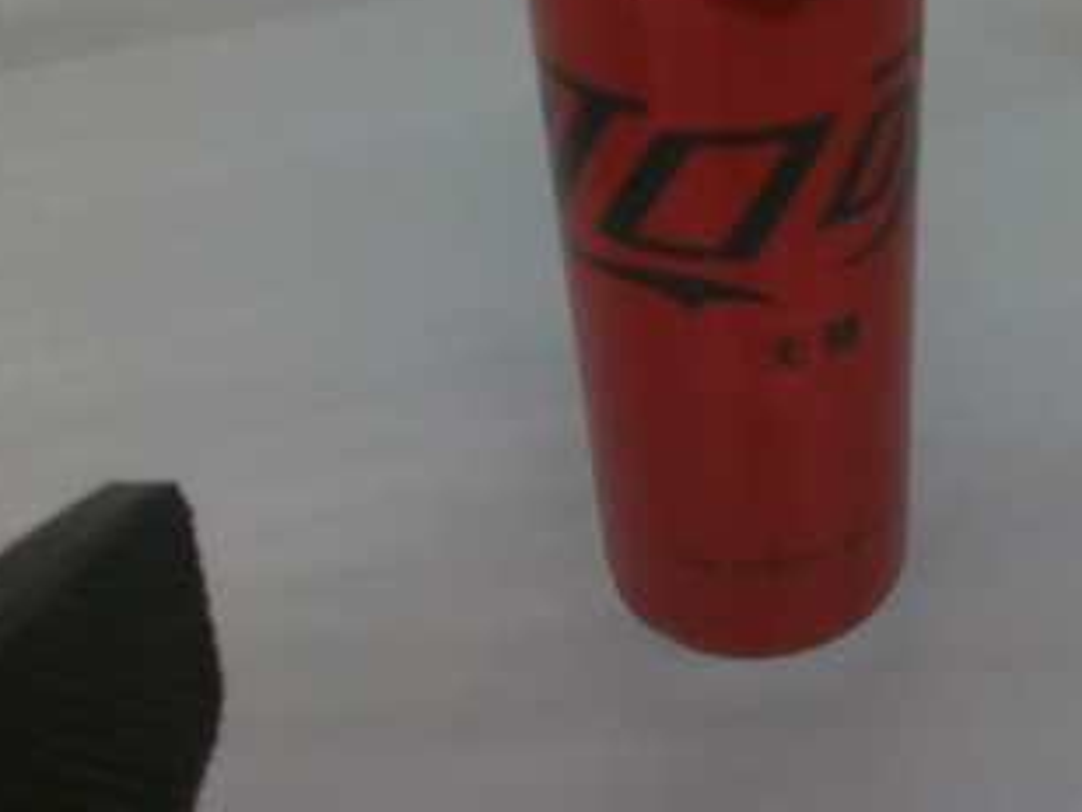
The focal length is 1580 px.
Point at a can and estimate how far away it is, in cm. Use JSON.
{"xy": [716, 253], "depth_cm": 22.1}
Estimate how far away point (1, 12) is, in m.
0.490
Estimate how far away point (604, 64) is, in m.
0.209
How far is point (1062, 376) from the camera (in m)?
0.344
